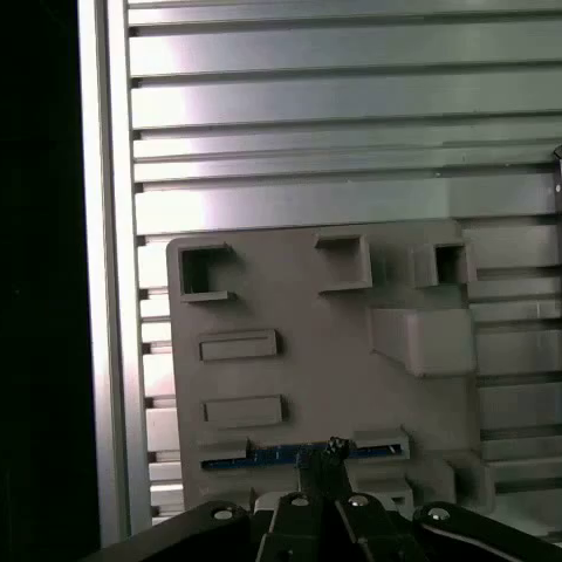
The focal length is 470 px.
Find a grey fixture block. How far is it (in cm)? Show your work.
Location: (258, 342)
Edge pixels: (199, 348), (277, 341)
Apparent size = √((277 − 199)² + (348 − 341)²) = 78 px
True size ≈ 5.9 cm
Distance from the camera = focal length × true size / apparent size = 470 × 5.9 / 78 = 35.6 cm
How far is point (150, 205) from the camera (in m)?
0.374
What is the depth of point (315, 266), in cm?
35.1
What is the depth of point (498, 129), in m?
0.371
